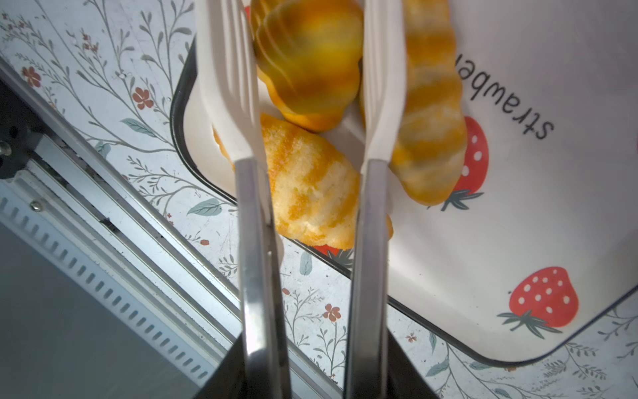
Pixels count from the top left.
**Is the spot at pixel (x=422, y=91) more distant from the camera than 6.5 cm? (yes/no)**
yes

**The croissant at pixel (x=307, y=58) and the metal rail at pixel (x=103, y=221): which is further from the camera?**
the metal rail

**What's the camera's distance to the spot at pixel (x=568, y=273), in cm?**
18 cm

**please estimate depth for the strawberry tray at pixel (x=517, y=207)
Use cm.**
17 cm

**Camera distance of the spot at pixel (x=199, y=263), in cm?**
22 cm

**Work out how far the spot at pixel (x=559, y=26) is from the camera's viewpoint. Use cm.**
14 cm

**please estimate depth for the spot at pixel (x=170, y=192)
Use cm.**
20 cm

